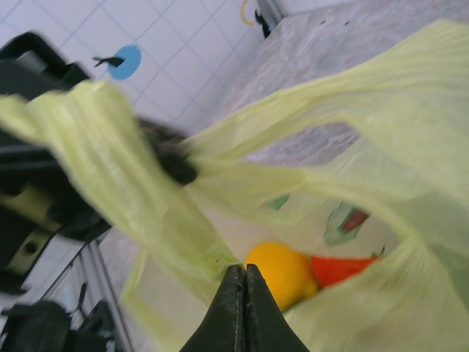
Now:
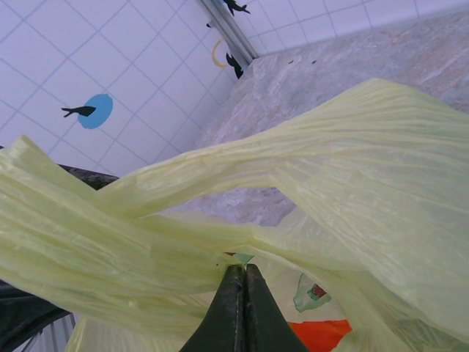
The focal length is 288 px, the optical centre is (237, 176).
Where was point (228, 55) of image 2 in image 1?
[256, 12]
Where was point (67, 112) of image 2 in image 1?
[98, 62]
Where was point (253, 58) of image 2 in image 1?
[282, 17]
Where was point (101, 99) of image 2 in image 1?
[130, 50]
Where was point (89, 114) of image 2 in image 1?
[118, 64]
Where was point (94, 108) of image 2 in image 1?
[123, 60]
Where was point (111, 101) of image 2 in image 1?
[139, 53]
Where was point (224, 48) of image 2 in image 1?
[253, 4]
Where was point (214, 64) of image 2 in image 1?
[242, 21]
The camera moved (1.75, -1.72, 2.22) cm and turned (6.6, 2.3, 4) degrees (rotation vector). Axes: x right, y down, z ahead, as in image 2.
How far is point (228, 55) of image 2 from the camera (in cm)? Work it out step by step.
Match in image 1: (256, 12)
Lens distortion: small
With the camera's turn undone = (256, 12) rotated by (-6.6, -2.3, -4) degrees = (234, 53)
Disparity in x = 234 - 228 = 6 px, too small to triangulate
Depth ≈ 76.4 cm
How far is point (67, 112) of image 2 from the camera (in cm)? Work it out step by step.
Match in image 1: (98, 62)
Lens distortion: small
With the camera's turn undone = (98, 62) rotated by (-6.6, -2.3, -4) degrees = (82, 107)
Disparity in x = 82 - 67 = 15 px
Pixels from centre = 82 - 237 = -155 px
Depth = (focal length * move right - pixels from centre * move ahead) / disparity = (288 * 1.75 - (-155) * 2.22) / 15 = (504 - (-344.1)) / 15 = 848.1 / 15 = 56.5 cm
